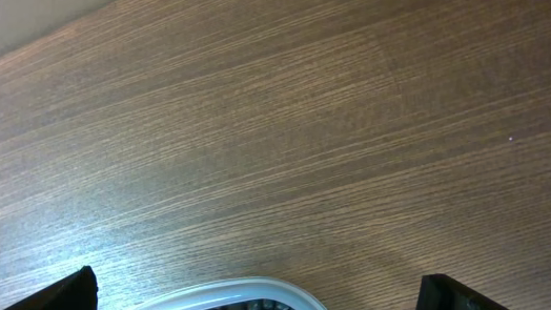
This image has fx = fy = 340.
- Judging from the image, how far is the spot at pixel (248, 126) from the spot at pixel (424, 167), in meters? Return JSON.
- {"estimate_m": 0.13}
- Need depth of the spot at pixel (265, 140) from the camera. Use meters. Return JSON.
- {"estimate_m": 0.27}
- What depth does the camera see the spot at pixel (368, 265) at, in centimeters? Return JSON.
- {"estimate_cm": 23}
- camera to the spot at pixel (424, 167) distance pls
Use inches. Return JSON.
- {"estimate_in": 10}
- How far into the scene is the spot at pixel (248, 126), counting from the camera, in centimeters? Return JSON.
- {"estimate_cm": 28}
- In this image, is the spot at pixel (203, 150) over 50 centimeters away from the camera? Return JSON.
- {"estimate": false}
